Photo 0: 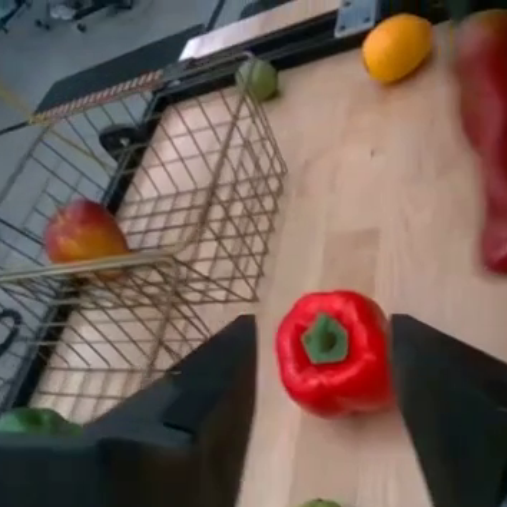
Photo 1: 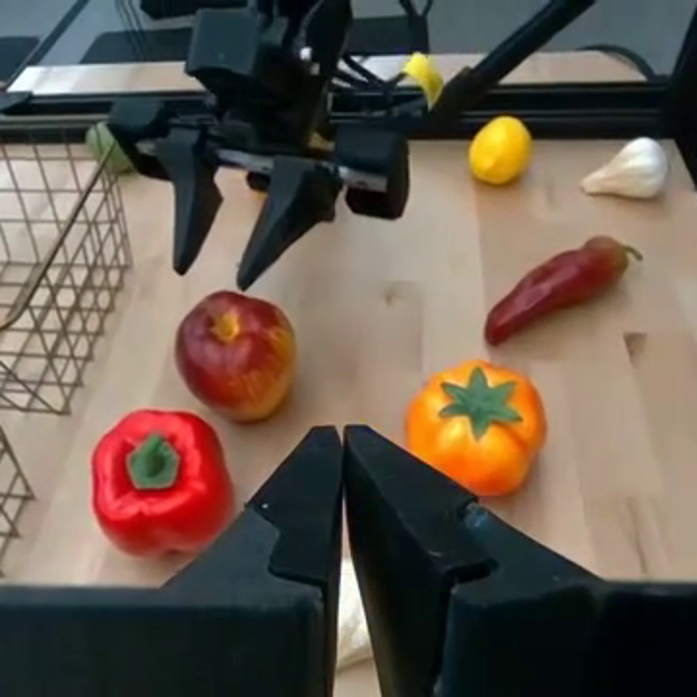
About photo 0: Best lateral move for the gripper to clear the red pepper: left.
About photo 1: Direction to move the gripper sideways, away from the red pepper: right.
